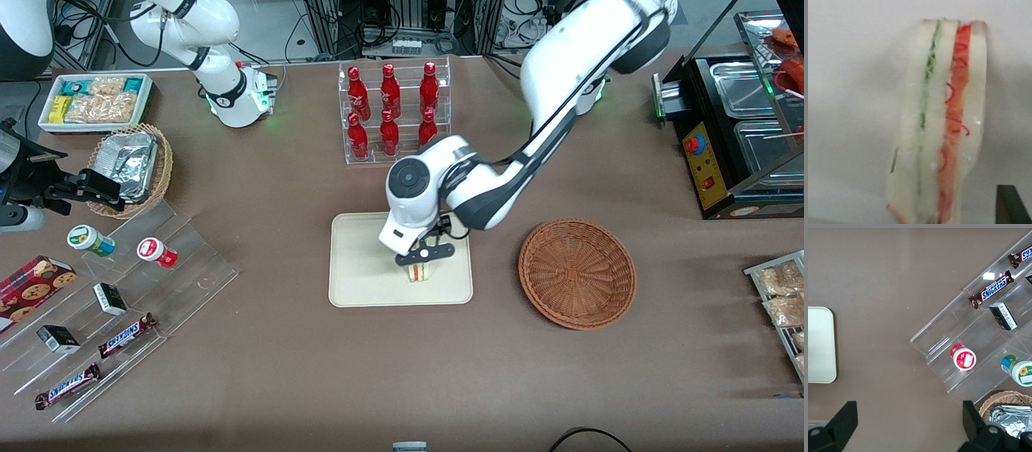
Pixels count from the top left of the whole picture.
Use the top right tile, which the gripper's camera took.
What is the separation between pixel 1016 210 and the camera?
0.428 ft

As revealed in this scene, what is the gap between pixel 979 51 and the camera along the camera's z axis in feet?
0.818

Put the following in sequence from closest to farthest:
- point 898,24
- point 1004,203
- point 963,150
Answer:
point 1004,203 < point 963,150 < point 898,24

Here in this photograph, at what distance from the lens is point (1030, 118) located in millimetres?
290

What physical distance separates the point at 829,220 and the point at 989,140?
151mm

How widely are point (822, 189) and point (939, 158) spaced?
0.143 metres

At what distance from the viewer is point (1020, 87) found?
0.284m

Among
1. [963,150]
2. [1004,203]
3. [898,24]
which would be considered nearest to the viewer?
[1004,203]

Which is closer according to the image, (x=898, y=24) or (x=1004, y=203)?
(x=1004, y=203)

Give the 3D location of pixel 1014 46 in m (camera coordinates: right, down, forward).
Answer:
(0.069, -0.048, 0.275)

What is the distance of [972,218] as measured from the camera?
32.0 cm

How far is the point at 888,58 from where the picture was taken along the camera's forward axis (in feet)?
0.936

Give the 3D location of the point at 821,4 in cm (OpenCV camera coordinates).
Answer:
(-7.3, -8.0, 27.7)

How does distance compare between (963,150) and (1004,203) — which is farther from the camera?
(963,150)

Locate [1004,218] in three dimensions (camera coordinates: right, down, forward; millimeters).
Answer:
(29, 37, 136)

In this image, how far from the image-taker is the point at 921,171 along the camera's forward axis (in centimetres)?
22.2

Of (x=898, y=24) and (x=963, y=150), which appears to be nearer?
(x=963, y=150)

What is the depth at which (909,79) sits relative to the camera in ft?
0.795

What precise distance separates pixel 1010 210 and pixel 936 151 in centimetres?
9.4

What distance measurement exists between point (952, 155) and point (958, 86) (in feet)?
0.138

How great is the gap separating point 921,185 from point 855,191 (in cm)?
11.5

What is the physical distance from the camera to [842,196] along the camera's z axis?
1.063 ft

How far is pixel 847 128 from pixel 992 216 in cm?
13.7
